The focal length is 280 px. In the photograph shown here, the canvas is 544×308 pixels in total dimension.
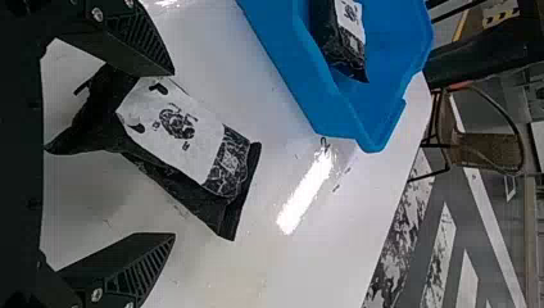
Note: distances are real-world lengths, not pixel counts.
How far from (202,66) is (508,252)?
6042 mm

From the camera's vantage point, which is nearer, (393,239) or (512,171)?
(512,171)

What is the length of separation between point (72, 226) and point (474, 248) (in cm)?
414.6

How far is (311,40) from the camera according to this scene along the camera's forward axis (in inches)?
9.62

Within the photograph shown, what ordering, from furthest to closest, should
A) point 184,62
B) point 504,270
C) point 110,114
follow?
point 504,270, point 184,62, point 110,114

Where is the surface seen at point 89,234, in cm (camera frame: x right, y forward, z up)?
(-11.8, 17.4, -5.2)

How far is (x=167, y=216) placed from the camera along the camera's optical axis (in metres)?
0.209

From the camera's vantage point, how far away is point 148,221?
0.199 metres

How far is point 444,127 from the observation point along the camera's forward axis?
1.729 metres

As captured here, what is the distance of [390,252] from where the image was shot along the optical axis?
6.421ft

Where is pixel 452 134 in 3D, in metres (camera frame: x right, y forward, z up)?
(1.158, 1.821, 0.122)

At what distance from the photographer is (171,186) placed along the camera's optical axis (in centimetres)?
19.3

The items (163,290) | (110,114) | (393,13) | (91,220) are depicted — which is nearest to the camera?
(110,114)

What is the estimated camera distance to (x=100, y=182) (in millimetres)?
182

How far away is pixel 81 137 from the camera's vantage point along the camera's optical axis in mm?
160

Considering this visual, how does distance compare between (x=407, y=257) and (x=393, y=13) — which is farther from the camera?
(x=407, y=257)

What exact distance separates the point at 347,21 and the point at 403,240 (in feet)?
7.057

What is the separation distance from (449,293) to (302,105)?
311.9cm

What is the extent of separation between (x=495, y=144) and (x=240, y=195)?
205.3 cm

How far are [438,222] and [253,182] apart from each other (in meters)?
2.902

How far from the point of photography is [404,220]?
7.107 ft

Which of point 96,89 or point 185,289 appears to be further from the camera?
point 185,289

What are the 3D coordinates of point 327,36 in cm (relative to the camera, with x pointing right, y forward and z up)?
(5.9, 31.7, 13.3)
